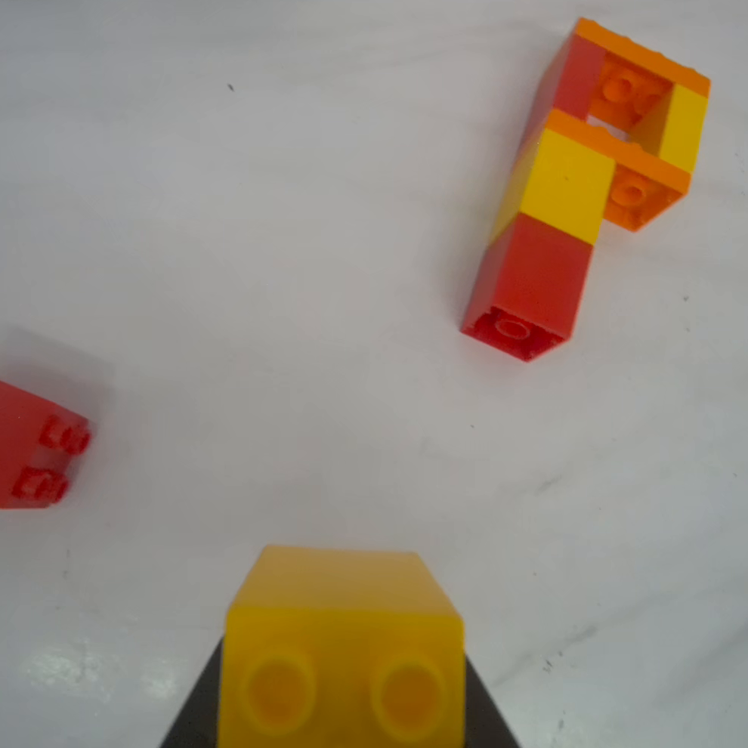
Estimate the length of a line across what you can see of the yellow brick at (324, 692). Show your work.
Real size ≈ 3.1 cm
Opposite edges: (221, 690), (464, 697)
Apparent size = √((464 − 221)² + (697 − 690)²) = 243 px
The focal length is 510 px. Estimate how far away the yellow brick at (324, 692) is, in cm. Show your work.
Depth = focal length × real size / apparent size = 510 × 3.1 / 243 = 6.5 cm
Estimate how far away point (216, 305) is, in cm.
20.1
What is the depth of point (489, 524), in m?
0.196
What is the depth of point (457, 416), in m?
0.203
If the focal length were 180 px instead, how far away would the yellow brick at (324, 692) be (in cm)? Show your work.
Depth = focal length × real size / apparent size = 180 × 3.1 / 243 = 2.3 cm
